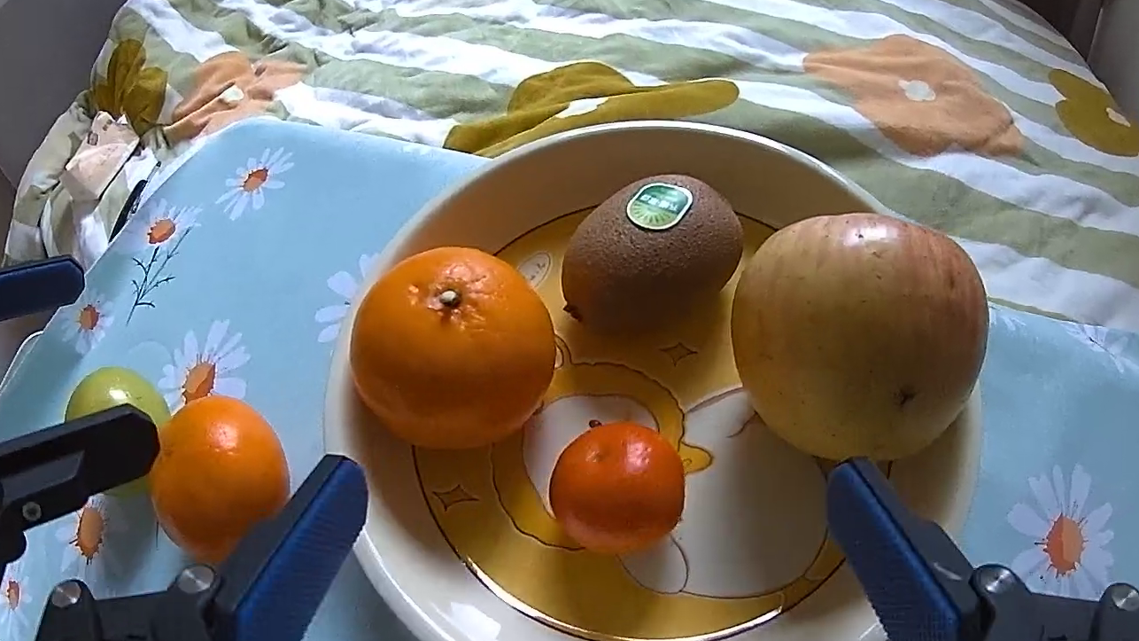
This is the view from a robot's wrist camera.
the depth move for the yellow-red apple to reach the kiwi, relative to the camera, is farther
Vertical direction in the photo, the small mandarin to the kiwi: up.
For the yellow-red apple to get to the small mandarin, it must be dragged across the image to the left.
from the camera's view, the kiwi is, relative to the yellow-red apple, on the left.
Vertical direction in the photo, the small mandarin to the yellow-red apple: up.
